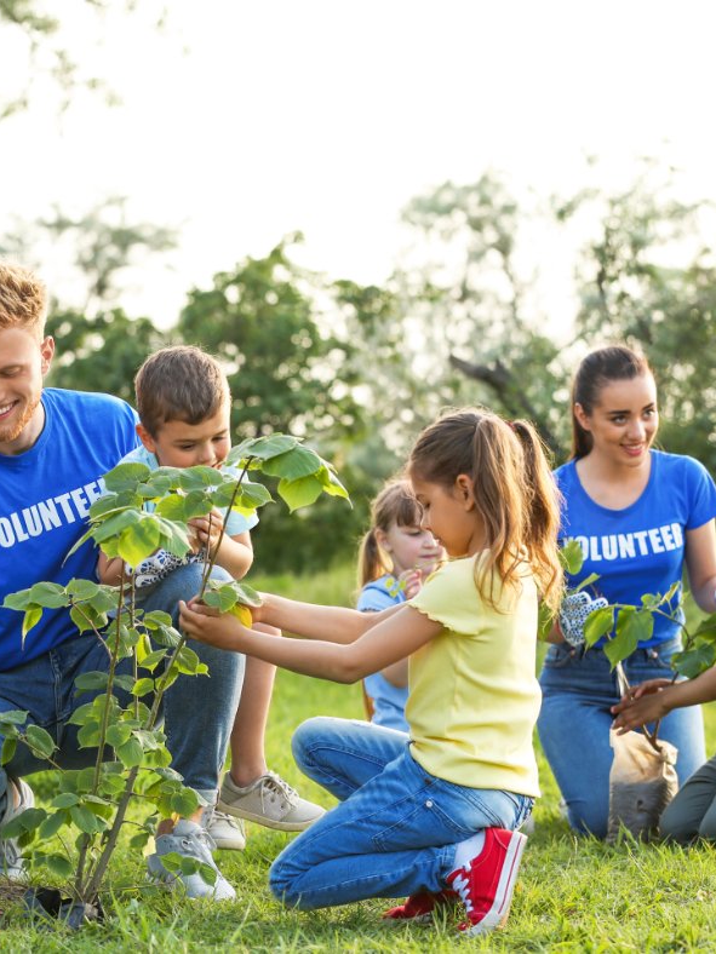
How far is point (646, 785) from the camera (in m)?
4.35
